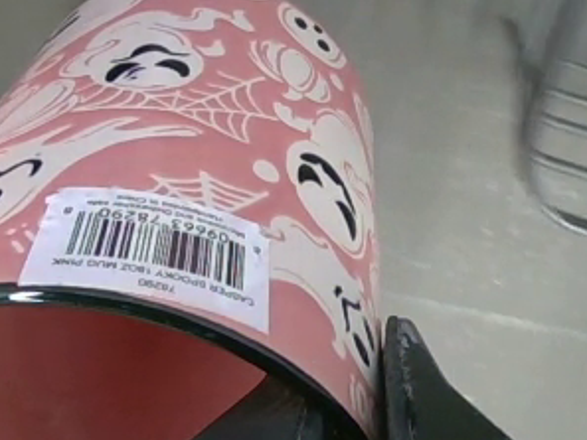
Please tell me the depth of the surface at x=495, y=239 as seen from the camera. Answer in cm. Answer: Roughly 31.0 cm.
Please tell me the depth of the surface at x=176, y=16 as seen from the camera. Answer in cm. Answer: Roughly 14.4 cm.
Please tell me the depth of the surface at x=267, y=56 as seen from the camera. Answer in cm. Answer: Roughly 14.1 cm.
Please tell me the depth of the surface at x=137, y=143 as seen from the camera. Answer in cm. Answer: Roughly 11.0 cm.
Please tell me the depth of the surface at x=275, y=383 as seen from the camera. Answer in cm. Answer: Roughly 10.6 cm.
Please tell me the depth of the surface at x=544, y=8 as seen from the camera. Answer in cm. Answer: Roughly 27.7 cm.
